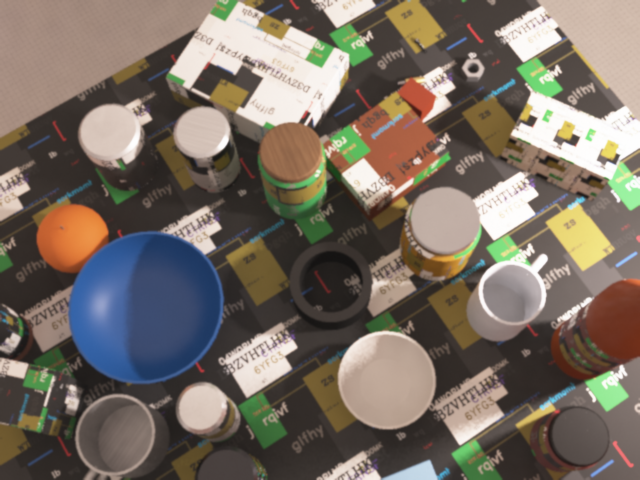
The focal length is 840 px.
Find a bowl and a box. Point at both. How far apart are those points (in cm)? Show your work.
Bowl: at (386, 380), depth ≈ 100.5 cm
Box: at (257, 71), depth ≈ 106.6 cm
Gap in the image plane ≈ 41.5 cm
Depth gap = 106.6 - 100.5 = 6.1 cm
Total distance = √(gap in the image plane² + depth gap²) = √(41.5² + 6.1²) = 41.9 cm
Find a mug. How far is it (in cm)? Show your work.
Position in the image: (506, 299)
Opposite edges: (475, 330), (546, 258)
Apparent span = √((546 - 475)² + (330 - 258)²) = 101 px
Real span ≈ 12.1 cm
Depth = focal length × real span / apparent span = 840 × 12.1 / 101 = 100.6 cm
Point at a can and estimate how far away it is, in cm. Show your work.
Position in the image: (118, 147)
Opposite edges: (94, 163), (143, 131)
Apparent span = √((143 - 94)² + (163 - 131)²) = 59 px
Real span ≈ 7.0 cm
Depth = focal length × real span / apparent span = 840 × 7.0 / 59 = 99.7 cm
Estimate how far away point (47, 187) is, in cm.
109.3
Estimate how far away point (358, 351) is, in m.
0.997
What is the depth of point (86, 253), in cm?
100.1
